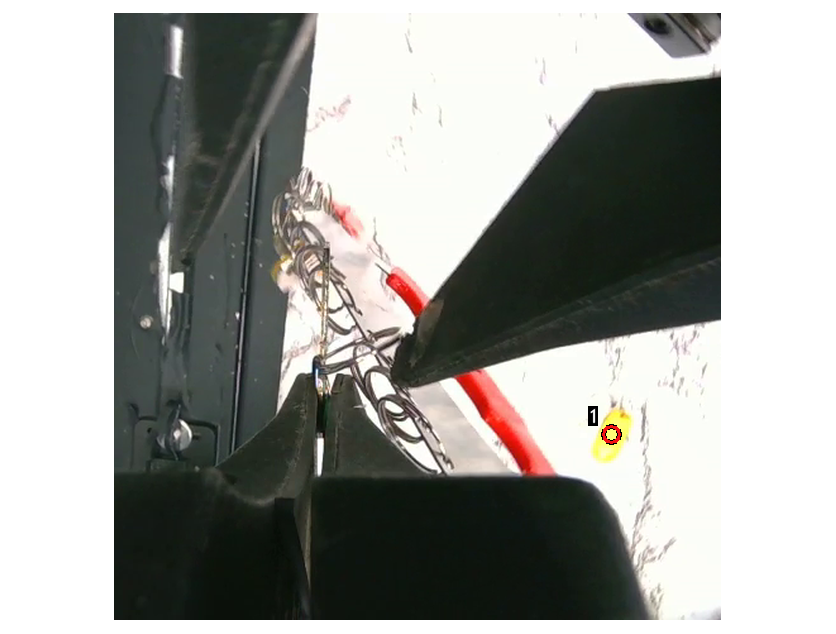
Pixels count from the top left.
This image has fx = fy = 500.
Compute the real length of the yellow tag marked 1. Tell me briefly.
Roughly 50mm at its longest.
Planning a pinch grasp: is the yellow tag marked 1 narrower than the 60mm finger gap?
yes
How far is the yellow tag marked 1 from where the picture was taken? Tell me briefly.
Around 410mm.
